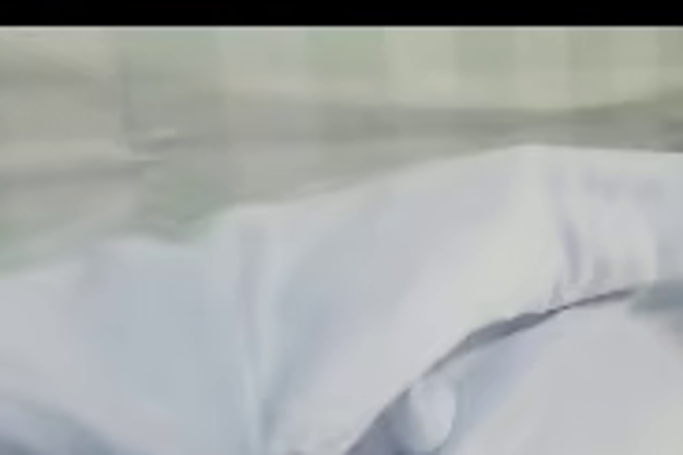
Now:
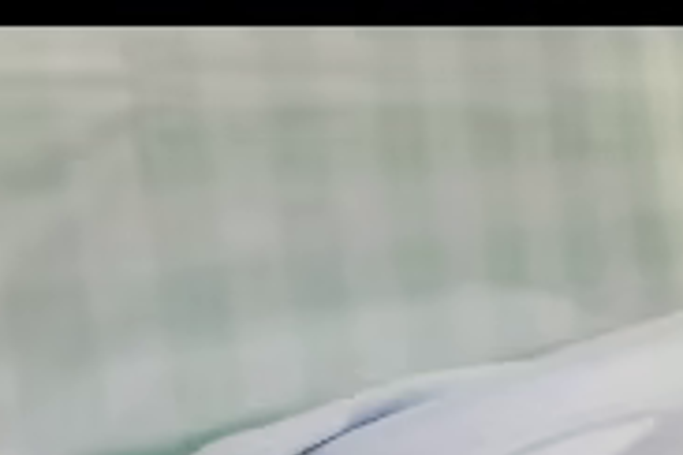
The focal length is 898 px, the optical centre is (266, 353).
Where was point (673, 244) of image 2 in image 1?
out of view
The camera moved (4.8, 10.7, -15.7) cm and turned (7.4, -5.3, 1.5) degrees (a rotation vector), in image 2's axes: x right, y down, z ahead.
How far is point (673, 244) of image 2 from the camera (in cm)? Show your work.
Same point in image 1: out of view, so can't triangulate
Depth ~ 67.1 cm
